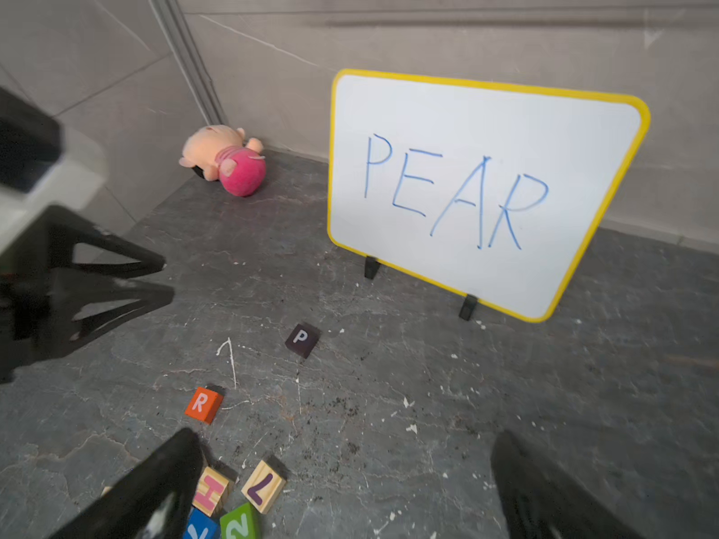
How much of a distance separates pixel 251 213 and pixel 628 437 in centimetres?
57.5

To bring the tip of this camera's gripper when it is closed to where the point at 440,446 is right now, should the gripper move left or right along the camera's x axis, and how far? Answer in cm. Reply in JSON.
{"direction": "right", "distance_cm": 8.2}

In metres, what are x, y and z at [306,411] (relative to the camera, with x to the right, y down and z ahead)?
(-0.060, 0.148, 0.335)

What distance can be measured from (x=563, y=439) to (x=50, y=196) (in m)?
0.43

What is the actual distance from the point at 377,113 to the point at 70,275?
1.011ft

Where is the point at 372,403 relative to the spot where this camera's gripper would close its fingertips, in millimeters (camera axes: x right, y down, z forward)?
(15, 87, 237)

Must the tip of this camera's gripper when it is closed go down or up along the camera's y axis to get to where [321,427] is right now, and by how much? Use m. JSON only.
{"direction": "down", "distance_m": 0.108}

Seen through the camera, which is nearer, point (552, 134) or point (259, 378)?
point (552, 134)

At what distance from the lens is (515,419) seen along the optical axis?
310 millimetres

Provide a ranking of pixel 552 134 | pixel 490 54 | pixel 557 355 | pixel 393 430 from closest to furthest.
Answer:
1. pixel 552 134
2. pixel 393 430
3. pixel 557 355
4. pixel 490 54

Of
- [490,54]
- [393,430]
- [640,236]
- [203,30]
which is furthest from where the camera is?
[203,30]

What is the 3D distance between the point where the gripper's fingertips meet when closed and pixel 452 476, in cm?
25.0

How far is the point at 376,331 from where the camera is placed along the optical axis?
0.38 meters

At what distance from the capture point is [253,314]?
41.8 cm

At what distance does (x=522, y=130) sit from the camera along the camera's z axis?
0.922ft

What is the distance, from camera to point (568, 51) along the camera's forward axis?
1.167ft

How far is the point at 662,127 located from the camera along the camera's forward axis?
0.36 meters

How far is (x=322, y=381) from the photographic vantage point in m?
0.35

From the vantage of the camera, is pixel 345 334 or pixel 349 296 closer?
pixel 345 334

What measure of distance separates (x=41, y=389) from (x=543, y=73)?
749mm

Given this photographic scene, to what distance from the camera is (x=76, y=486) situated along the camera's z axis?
0.32 meters

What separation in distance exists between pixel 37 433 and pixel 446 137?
57.6cm

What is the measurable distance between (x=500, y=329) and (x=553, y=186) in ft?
0.53

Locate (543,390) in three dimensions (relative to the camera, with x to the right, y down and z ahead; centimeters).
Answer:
(19.3, 11.9, 32.2)

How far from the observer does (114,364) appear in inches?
15.61

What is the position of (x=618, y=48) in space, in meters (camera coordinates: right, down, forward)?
(0.283, -0.225, 0.337)

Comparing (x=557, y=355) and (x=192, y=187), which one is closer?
(x=557, y=355)
